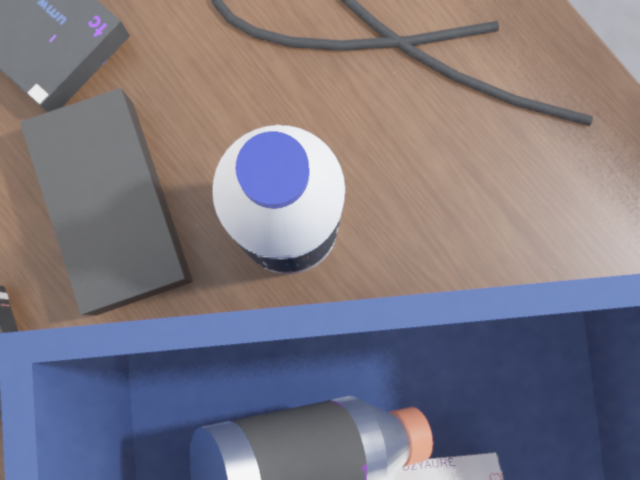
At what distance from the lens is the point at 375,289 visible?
503 millimetres

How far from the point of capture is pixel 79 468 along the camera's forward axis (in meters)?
0.379

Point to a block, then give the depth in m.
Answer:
(105,203), 0.476 m

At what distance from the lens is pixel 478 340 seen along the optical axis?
1.630ft

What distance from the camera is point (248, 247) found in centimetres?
38.3

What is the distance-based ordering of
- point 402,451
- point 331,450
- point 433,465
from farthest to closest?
1. point 433,465
2. point 402,451
3. point 331,450

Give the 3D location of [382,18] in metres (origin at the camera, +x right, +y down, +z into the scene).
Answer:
(0.039, -0.139, 0.522)

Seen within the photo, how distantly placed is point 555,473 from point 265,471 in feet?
0.645

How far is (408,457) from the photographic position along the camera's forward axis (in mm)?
441

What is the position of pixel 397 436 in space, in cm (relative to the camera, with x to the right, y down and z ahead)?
(4.0, 10.2, 42.9)

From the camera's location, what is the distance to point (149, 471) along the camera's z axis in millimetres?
488

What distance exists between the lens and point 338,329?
1.087 ft

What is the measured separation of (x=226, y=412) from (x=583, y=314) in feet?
0.727

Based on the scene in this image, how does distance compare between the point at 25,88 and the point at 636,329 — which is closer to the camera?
the point at 636,329

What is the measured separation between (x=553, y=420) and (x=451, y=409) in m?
0.061

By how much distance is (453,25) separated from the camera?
52.2 cm

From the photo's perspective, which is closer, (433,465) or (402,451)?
(402,451)

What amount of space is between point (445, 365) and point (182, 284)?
164mm
